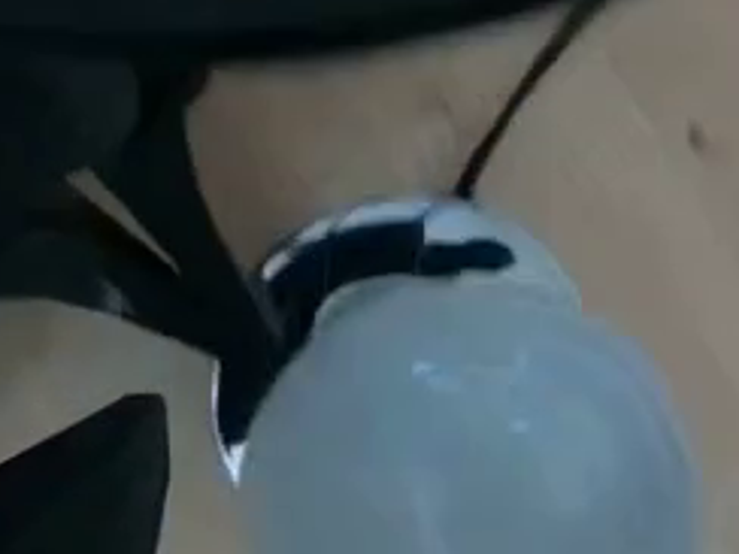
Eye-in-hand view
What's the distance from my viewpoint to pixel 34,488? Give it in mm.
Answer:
roughly 80 mm
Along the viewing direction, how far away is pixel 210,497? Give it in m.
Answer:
roughly 0.261 m
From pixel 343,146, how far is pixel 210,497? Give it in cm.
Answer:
roughly 9.9 cm
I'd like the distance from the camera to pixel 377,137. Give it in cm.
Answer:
roughly 26.1 cm
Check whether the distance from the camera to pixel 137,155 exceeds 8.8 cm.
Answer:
yes
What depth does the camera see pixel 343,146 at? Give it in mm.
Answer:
roughly 261 mm
